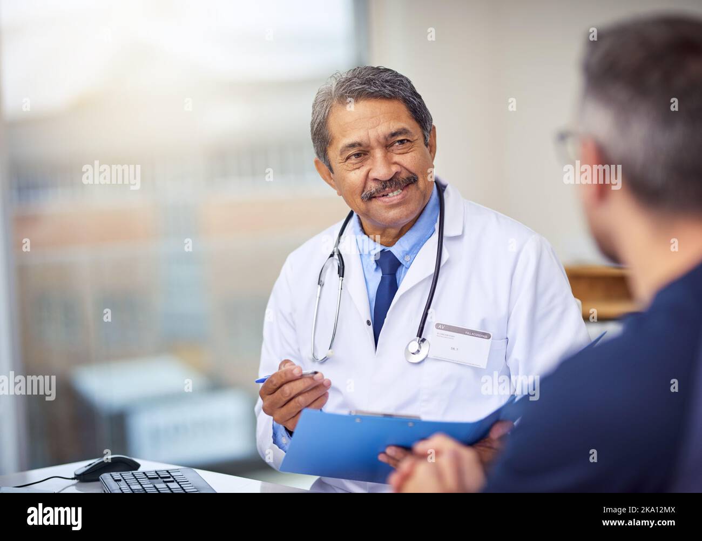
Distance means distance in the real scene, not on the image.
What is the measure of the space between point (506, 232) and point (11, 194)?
6.41ft

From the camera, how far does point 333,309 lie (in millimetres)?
1523

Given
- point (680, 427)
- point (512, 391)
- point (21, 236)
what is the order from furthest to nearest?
point (21, 236) → point (512, 391) → point (680, 427)

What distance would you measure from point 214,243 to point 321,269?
1363 mm

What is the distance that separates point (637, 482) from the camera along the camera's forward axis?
71 centimetres

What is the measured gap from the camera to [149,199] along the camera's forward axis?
2730 mm

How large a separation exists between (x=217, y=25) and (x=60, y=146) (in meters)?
0.79

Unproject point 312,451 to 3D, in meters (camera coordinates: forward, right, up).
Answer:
(1.18, -0.07, -0.32)

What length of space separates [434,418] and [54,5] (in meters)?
2.20

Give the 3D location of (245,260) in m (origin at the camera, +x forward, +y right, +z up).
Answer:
(2.88, -0.45, 0.04)

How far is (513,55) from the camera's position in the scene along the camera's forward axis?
9.84 feet

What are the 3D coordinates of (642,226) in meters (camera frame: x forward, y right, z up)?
(0.75, 0.32, 0.05)

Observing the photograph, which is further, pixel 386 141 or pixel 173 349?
pixel 173 349

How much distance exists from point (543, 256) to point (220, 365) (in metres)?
1.84

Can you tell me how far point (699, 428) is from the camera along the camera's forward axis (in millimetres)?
694

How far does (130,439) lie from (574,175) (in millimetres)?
2392

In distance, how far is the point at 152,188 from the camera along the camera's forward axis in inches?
108

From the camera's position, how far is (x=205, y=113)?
2.79 m

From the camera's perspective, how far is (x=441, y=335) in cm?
139

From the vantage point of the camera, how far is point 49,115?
8.51 ft

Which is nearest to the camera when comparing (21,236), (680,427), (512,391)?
(680,427)
